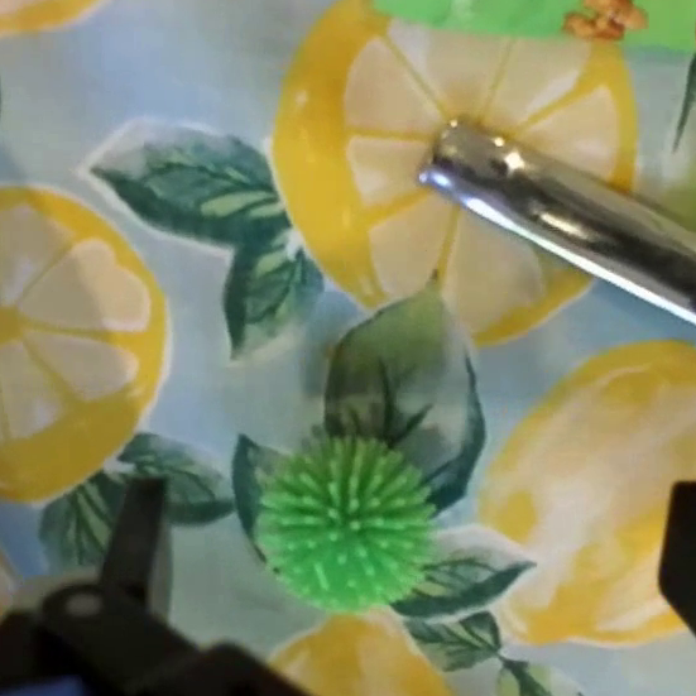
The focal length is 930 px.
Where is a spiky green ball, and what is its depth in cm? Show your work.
Pixel: (342, 524)
Endpoints: (257, 524), (430, 524)
Size in pixels = 430 - 257 = 173 px
Real size ~ 3.8 cm
Depth = focal length * real size / size in pixels = 930 * 3.8 / 173 = 20.4 cm
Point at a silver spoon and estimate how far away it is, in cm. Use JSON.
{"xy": [540, 198], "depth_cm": 18.9}
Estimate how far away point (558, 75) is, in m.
0.183
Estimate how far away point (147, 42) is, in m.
0.196
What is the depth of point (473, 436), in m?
0.210
